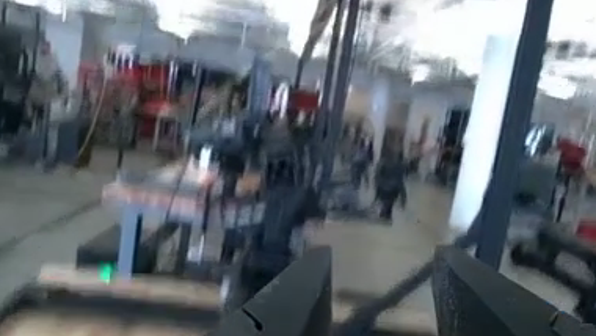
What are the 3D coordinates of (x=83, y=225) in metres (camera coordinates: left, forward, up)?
(1.635, 4.052, -0.443)

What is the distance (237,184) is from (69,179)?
3827 mm

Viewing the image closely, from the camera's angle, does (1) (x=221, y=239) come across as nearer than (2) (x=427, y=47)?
Yes

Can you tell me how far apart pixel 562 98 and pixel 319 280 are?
17.055 ft

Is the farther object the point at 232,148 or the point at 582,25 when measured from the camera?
the point at 582,25

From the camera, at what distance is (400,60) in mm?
4784

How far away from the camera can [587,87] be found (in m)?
4.557

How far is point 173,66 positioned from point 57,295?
442.6cm

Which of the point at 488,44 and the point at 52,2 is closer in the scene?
the point at 488,44

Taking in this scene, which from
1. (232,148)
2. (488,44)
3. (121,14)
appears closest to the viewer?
(232,148)

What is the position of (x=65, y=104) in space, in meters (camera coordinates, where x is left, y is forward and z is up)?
(2.249, 5.173, 0.614)

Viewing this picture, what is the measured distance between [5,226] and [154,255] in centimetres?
207.0

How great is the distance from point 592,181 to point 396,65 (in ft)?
7.191

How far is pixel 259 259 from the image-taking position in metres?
0.795

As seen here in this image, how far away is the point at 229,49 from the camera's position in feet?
16.271

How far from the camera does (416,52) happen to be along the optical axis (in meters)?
4.761

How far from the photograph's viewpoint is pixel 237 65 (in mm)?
4975

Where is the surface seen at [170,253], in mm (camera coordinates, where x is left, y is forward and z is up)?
(564, 2314, -382)

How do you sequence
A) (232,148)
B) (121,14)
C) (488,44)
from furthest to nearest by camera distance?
(121,14)
(488,44)
(232,148)

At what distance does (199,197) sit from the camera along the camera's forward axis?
6.399 ft

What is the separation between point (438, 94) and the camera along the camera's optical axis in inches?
188.08

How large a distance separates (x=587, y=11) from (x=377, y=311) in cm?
457.4

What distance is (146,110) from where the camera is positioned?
512.9 cm
